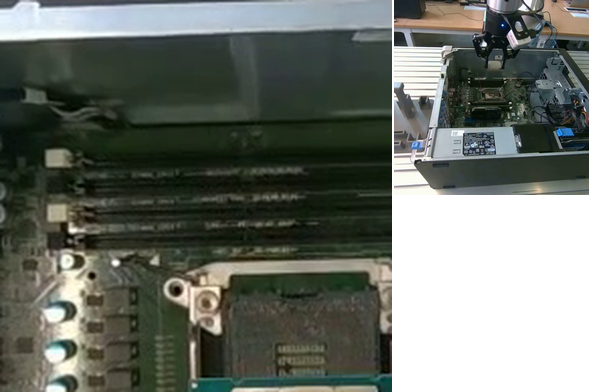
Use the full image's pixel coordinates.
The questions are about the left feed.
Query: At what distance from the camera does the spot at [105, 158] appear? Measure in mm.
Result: Roughly 312 mm
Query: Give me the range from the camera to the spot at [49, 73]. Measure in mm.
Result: Roughly 250 mm
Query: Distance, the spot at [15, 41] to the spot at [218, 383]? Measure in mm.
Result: Roughly 81 mm
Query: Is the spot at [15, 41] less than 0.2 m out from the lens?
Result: Yes
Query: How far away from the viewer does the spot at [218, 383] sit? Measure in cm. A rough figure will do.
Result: Roughly 16 cm
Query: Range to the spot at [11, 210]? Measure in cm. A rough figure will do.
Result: Roughly 32 cm
